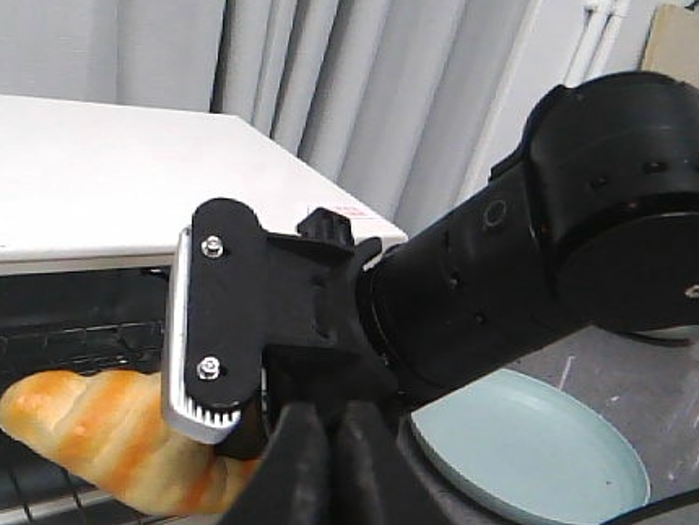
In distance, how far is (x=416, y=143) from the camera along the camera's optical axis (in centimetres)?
90.9

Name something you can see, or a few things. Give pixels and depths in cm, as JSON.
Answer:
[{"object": "bread", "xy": [98, 431], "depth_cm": 39.1}]

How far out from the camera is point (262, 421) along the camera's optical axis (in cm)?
33.7

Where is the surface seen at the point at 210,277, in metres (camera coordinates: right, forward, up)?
(-0.046, 0.261, -0.005)

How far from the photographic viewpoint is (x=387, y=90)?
0.871m

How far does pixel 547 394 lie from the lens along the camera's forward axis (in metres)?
0.712

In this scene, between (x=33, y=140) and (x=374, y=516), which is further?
(x=33, y=140)

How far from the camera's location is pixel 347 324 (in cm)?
28.7

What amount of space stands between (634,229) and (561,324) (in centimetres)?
5.2

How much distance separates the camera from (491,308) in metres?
0.254

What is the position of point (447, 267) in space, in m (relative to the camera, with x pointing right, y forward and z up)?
(0.032, 0.260, -0.002)

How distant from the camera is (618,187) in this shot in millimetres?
210

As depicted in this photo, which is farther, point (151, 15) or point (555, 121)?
point (151, 15)

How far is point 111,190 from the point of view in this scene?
0.414m

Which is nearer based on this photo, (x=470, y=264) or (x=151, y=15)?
(x=470, y=264)

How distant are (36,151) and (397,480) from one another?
1.311 ft

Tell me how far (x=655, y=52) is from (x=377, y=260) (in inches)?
38.17

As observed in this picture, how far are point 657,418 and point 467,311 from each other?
0.562 m
